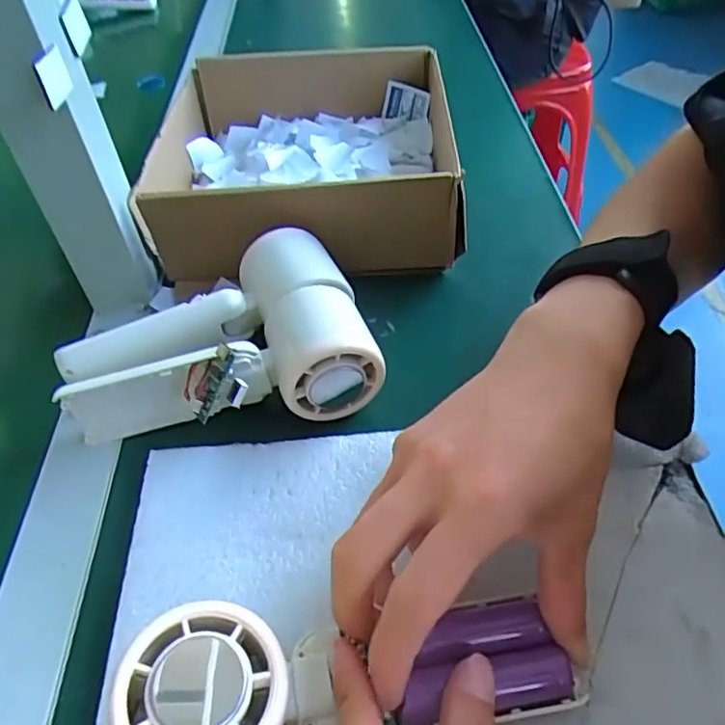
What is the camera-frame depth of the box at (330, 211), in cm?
46.8
